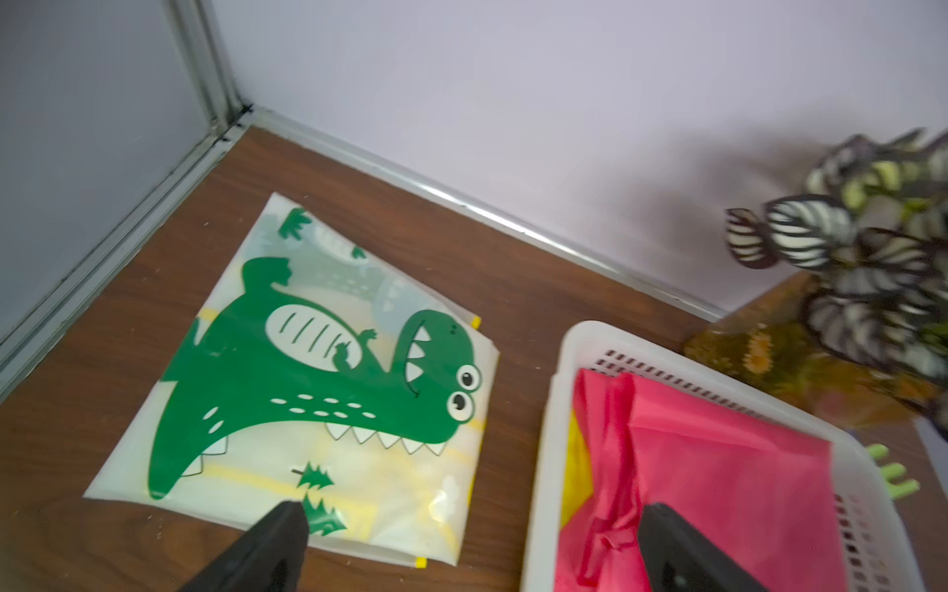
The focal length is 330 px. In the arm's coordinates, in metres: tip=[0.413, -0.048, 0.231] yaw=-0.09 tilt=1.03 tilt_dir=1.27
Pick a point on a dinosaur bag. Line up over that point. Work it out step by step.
Dinosaur bag: at (308, 385)
Going straight down, the gripper lands at: (390, 519)
Error right in the picture ≈ -0.073 m
Error up in the picture ≈ 0.079 m
Picture right, in the arm's axes = (cos(yaw), sin(yaw)) = (cos(-0.09), sin(-0.09)) = (0.996, -0.090)
Picture up, in the arm's axes = (-sin(yaw), cos(yaw)) = (0.090, 0.996)
Move = error right * picture right + error up * picture up = -0.073 * (0.996, -0.090) + 0.079 * (0.090, 0.996) = (-0.066, 0.085) m
Goal = tip + move = (0.413, -0.048) + (-0.066, 0.085) = (0.347, 0.037) m
Distance to move = sqrt((-0.066)^2 + 0.085^2) = 0.108 m
Lined up already (within 0.02 m)? 0.108 >= 0.02, so no
